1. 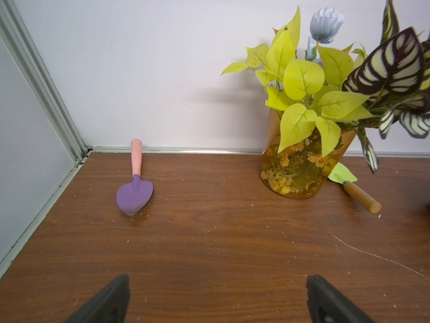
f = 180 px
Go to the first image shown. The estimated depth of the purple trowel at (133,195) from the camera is 37 centimetres.
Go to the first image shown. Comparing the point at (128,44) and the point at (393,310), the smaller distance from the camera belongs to the point at (393,310).
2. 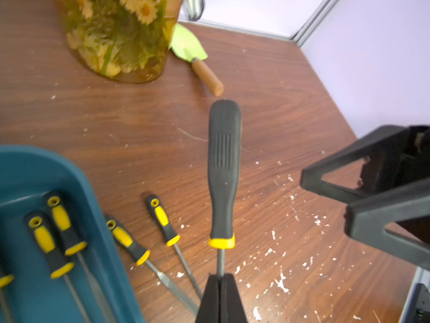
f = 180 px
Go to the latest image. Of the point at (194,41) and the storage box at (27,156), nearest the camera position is the storage box at (27,156).
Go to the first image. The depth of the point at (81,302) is 24 centimetres.
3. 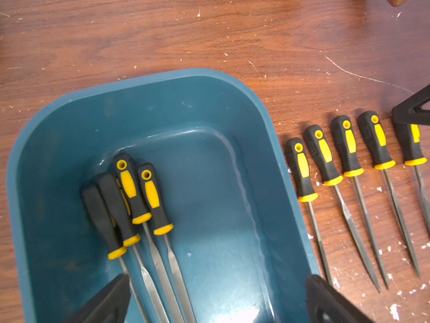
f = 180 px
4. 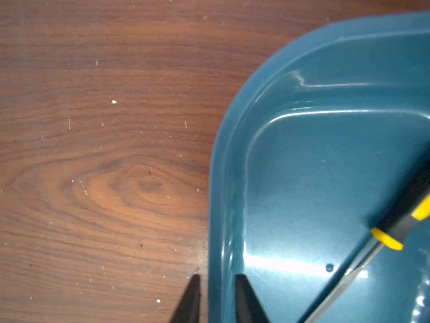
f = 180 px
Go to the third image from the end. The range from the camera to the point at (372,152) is 13 centimetres.
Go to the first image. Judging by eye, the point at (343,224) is 35 centimetres from the camera.
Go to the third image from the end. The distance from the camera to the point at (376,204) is 8 centimetres.
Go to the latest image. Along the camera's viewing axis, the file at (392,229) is 11 centimetres out.
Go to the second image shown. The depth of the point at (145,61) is 28 centimetres.
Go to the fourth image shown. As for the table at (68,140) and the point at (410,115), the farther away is the table at (68,140).
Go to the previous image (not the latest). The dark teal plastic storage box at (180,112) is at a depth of 17 centimetres.
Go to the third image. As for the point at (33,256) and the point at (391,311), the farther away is the point at (391,311).
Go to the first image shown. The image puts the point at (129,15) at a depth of 37 centimetres.
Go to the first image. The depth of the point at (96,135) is 51 centimetres.
